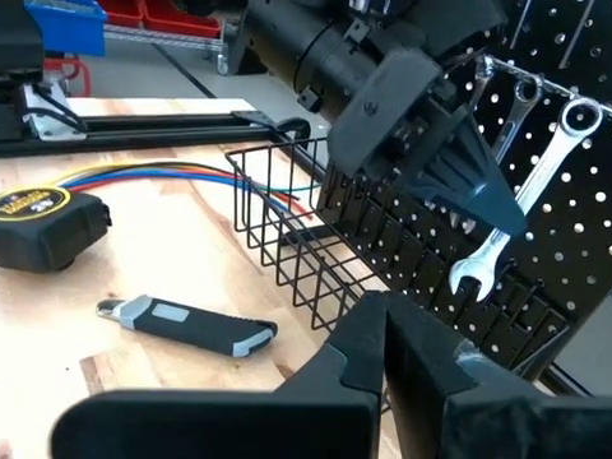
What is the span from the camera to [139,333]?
357mm

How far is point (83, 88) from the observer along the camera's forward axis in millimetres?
2529

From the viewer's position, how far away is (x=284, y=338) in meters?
0.381

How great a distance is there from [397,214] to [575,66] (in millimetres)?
200

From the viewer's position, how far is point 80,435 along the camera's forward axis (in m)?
0.037

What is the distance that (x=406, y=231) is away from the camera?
40.0cm

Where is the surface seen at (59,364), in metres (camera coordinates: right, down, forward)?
(-0.184, 0.101, 0.323)

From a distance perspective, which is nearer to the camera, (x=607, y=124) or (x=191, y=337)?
(x=607, y=124)

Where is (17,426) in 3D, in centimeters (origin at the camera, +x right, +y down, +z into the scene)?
(-18.7, 12.8, 28.3)

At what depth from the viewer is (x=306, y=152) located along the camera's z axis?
68.1 cm

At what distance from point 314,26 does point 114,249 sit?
31.3 cm

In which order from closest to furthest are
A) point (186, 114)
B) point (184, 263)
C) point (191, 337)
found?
point (191, 337), point (184, 263), point (186, 114)

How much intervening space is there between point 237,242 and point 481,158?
1.061 ft

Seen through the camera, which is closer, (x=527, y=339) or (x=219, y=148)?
(x=527, y=339)

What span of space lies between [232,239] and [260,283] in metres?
0.076

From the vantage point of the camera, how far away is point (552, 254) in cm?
28.3

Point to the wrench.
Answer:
(525,203)

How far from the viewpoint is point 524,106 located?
0.917ft
